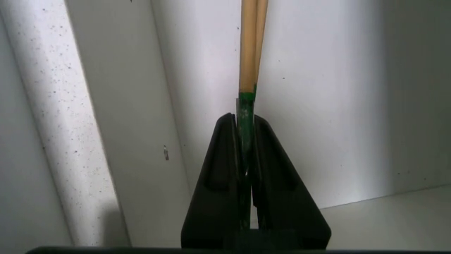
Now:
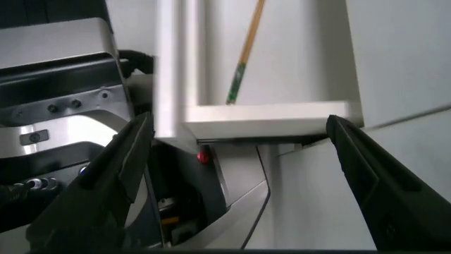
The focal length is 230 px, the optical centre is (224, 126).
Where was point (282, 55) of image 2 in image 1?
[301, 93]
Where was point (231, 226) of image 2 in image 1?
out of view
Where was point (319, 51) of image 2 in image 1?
[376, 77]
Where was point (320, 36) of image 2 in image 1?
[380, 40]
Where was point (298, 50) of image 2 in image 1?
[334, 78]
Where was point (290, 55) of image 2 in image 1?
[318, 91]
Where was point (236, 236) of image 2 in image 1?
out of view
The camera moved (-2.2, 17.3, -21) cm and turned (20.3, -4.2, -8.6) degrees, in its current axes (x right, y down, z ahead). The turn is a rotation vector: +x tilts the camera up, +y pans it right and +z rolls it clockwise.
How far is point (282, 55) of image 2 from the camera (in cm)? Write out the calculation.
Match in image 1: (301, 93)
Lens distortion: small
With the camera's turn undone = (301, 93) rotated by (-20.3, 4.2, 8.6) degrees = (320, 189)
Parallax in y = 189 − 55 = 134 px
Pixels from centre = 189 − 126 = 63 px
Depth = (focal length × move down − pixels from centre × move ahead) ÷ parallax = (230 × 17.3 − 63 × (-21)) ÷ 134 = (3979 − (-1323)) ÷ 134 = 5302 ÷ 134 = 39.6 cm
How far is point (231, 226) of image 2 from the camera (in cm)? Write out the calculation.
Match in image 1: out of view, so can't triangulate
Depth ≈ 47.3 cm
